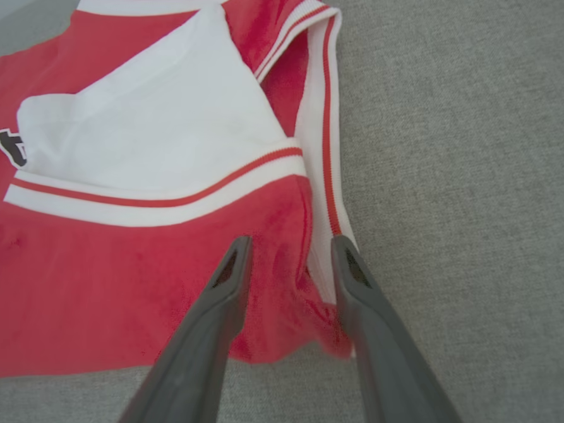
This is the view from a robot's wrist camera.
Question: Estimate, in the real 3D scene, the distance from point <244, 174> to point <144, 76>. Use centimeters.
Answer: 9 centimeters.

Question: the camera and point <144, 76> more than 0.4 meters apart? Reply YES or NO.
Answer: NO.

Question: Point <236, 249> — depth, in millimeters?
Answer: 100 millimeters.

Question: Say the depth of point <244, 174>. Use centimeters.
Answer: 13 centimeters.

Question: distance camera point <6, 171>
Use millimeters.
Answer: 187 millimeters.

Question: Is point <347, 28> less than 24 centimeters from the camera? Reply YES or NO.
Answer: YES.

